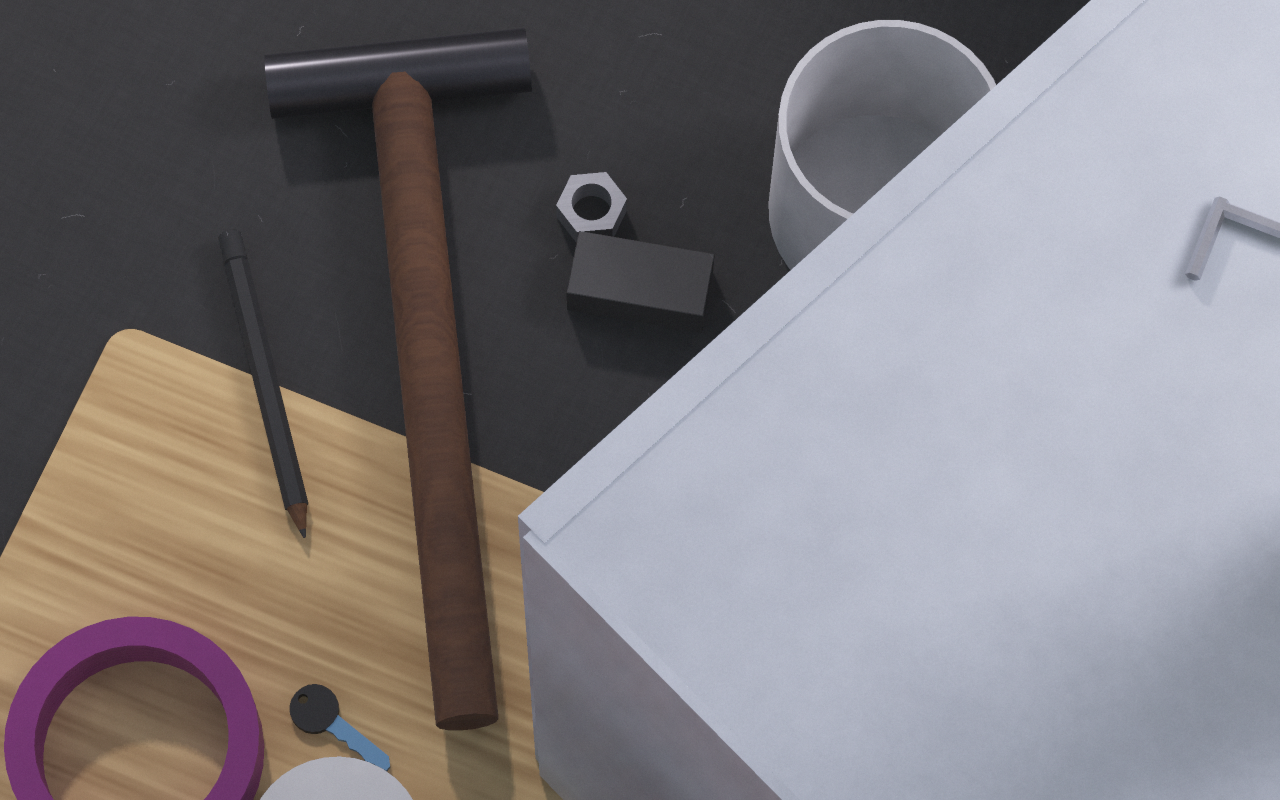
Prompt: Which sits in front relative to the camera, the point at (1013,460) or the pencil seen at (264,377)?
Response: The point at (1013,460)

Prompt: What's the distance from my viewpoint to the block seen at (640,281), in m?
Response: Approx. 1.5 meters

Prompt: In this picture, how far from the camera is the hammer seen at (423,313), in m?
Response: Approx. 1.5 meters

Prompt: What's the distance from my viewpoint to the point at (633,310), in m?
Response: Approx. 1.5 meters

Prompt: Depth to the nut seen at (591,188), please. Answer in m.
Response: Approx. 1.5 meters

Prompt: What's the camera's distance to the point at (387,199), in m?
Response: Approx. 1.5 meters

